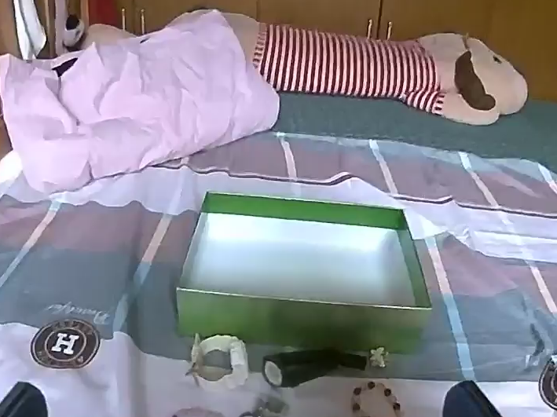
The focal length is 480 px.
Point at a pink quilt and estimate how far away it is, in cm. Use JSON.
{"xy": [133, 103], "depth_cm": 83.1}
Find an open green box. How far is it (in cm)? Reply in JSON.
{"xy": [302, 311], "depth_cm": 49.8}
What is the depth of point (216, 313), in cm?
51.2
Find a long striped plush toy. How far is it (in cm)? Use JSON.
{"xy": [384, 71], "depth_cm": 120.4}
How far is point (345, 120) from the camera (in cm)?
109.9
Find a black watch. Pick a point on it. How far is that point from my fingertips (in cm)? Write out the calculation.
Where the fingertips would meet: pixel (242, 373), depth ≈ 13.1 cm
Black watch: pixel (309, 364), depth ≈ 50.3 cm
Forward = object depth − fingertip depth = 50.3 − 13.1 = 37.2 cm
Right of the fingertips ≈ 7.1 cm
Down from the fingertips ≈ 9.1 cm
Total distance = √(forward² + right² + down²) = √(37.2² + 7.1² + 9.1²) = 38.9 cm
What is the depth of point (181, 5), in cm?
133.7
